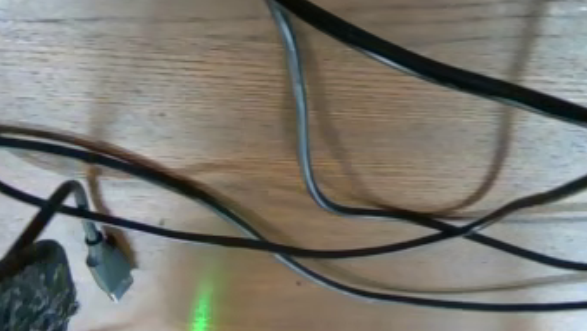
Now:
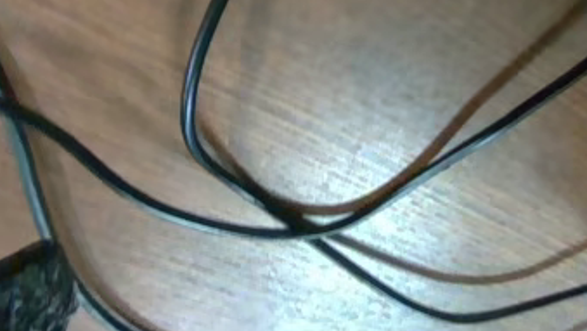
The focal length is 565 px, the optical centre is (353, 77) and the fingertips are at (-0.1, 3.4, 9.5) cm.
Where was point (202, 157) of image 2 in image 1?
[341, 210]
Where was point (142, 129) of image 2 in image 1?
[307, 204]
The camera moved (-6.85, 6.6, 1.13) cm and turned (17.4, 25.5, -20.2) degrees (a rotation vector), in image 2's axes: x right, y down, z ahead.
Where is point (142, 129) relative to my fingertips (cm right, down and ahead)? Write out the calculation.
Match in image 1: (307, 204)
Lens distortion: small
With the camera's turn undone = (307, 204) rotated by (-17.4, -25.5, 20.2) degrees = (-95, 361)
Parallax in x = -95 - 142 = -237 px
Pixels from centre = -95 - 353 = -448 px
Depth = (focal length * move right - pixels from centre * move ahead) / parallax = (565 * (-6.85) - (-448) * 1.13) / (-237) = (-3870.25 - (-506.24)) / (-237) = -3364.01 / (-237) = 14.2 cm
Right of the camera = (x - centre x) * depth / focal length = (142 - 353) * 14.2 / 565 = -5.3 cm
Down from the camera = (y - centre y) * depth / focal length = (129 - 77) * 14.2 / 565 = 1.3 cm
Offset = (right, down, depth) - fingertips = (-5.3, 1.3, 14.2) - (-0.1, 3.4, 9.5) = (-5.2, -2.1, 4.7) cm
Is that point where the fingertips would close? no
